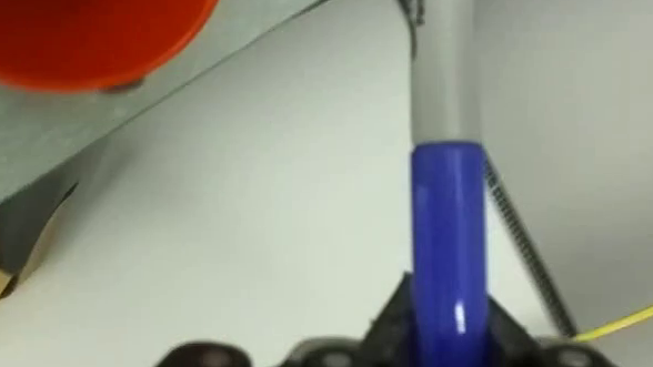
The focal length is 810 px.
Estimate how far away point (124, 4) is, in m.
0.267
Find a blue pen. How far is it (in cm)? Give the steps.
Location: (449, 159)
Edge pixels: (412, 129), (477, 128)
Size in pixels = √((477 − 412)² + (129 − 128)²) = 65 px
Real size ≈ 1.2 cm
Depth = focal length × real size / size in pixels = 810 × 1.2 / 65 = 15.0 cm
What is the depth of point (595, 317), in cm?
66.0
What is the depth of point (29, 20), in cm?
26.1
